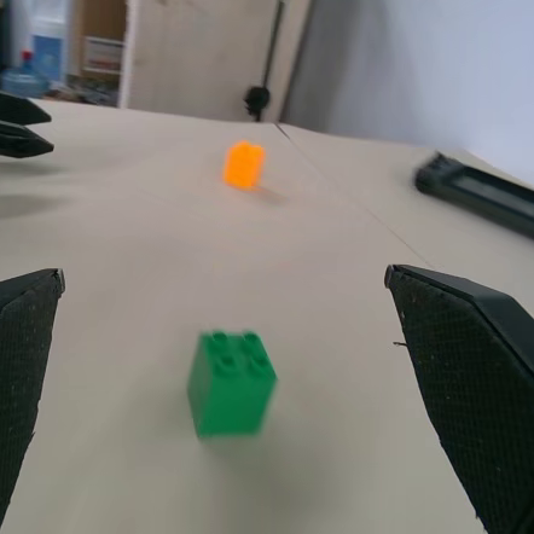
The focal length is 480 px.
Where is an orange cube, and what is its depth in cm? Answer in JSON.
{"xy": [242, 162], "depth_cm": 50.1}
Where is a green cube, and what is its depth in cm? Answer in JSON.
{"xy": [232, 384], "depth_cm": 21.2}
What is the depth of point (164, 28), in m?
1.091
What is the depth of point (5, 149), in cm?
40.4
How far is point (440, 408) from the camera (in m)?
0.082
